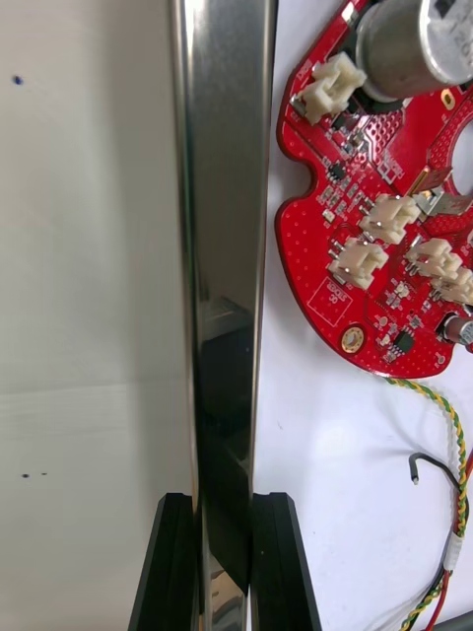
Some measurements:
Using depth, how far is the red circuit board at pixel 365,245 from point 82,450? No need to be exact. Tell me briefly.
About 4 inches apart.

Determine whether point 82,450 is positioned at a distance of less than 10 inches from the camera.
Yes.

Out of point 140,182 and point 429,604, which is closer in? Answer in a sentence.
That would be point 140,182.

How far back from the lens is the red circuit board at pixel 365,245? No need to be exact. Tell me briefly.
Around 4 inches.

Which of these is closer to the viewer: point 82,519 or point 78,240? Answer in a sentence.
That's point 78,240.

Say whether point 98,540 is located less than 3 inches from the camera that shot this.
No.

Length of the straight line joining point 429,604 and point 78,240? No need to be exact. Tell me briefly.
About 11 inches apart.

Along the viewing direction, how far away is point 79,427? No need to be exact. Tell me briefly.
Estimated at 5 inches.

